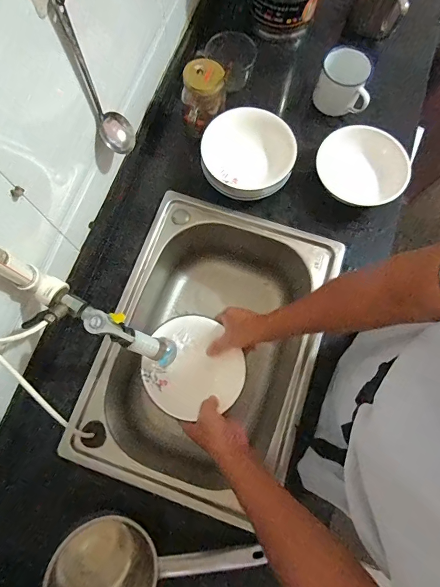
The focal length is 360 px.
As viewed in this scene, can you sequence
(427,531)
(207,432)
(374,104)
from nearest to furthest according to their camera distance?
(427,531)
(207,432)
(374,104)

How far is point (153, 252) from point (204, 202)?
13.8 cm

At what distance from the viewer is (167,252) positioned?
2.604 ft

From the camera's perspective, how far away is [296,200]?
701 millimetres

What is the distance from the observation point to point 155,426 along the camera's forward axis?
0.691m

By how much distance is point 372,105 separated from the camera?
97.6cm

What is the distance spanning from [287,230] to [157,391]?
14.64 inches

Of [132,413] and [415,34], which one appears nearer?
[132,413]

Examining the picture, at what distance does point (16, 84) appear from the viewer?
0.626 m

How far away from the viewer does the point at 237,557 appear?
526 millimetres

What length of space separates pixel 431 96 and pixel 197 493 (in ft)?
3.495

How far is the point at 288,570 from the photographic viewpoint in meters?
0.387

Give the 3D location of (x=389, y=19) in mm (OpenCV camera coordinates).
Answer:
(362, -586, 764)

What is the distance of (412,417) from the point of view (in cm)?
28.8

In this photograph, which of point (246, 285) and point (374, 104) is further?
point (374, 104)

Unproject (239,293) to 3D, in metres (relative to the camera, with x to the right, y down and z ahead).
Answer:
(0.044, 0.000, 0.829)

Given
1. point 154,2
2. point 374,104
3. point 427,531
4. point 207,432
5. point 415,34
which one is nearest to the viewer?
point 427,531

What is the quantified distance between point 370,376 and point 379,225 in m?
0.358

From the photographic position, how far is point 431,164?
110.7 centimetres

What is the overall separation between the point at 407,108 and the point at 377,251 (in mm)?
551

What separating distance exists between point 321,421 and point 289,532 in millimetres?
197

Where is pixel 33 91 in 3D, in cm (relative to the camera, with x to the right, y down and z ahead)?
(-35.0, -37.9, 64.4)

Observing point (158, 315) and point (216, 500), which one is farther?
point (158, 315)
